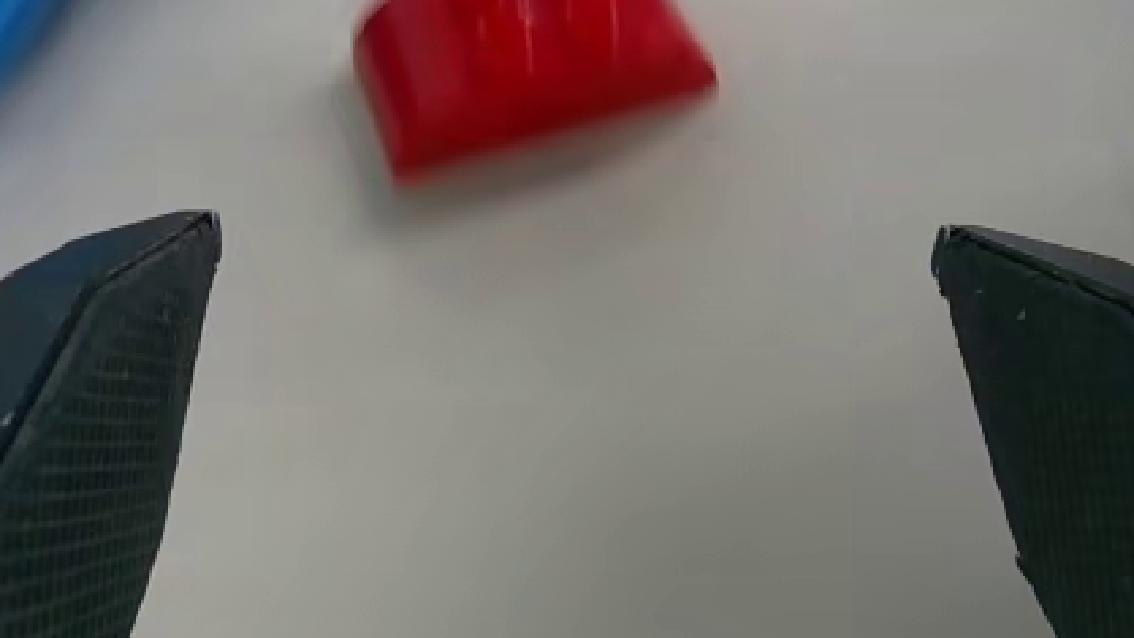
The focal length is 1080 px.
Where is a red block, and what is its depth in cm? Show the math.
Pixel: (519, 47)
Edges: (365, 89), (667, 1)
Size in the image = √((667 − 365)² + (89 − 1)²) = 315 px
Real size ≈ 5.7 cm
Distance = focal length × real size ÷ size in the image = 1080 × 5.7 ÷ 315 = 19.5 cm
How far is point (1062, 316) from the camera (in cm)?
8.2
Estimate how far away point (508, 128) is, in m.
0.187
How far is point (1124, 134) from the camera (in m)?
0.179
